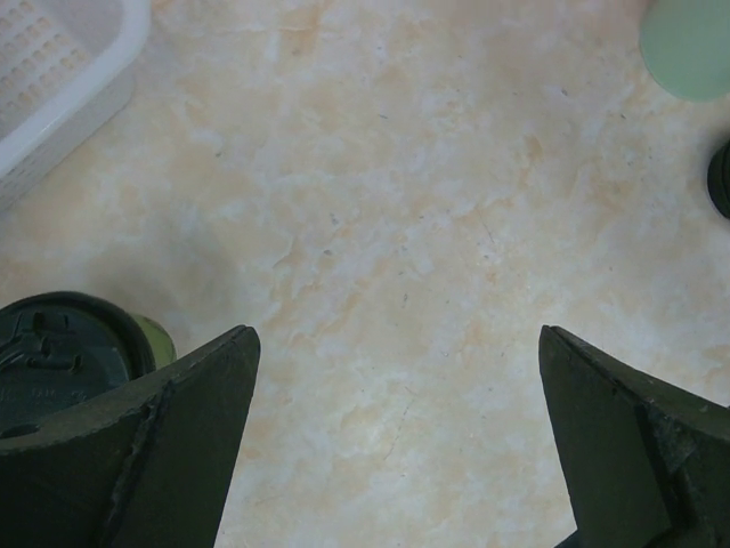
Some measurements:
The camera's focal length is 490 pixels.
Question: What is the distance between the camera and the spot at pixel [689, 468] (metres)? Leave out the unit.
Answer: 0.070

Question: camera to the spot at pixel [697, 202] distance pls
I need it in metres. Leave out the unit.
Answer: 0.410

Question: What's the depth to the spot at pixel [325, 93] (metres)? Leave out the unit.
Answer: 0.387

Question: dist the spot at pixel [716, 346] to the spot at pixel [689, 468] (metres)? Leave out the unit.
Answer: 0.421

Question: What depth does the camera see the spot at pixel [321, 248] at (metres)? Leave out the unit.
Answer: 0.379

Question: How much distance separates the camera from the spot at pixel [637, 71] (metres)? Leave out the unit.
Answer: 0.413

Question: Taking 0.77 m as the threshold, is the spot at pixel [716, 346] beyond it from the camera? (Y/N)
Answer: N

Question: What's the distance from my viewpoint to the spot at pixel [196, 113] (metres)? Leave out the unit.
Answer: 0.378

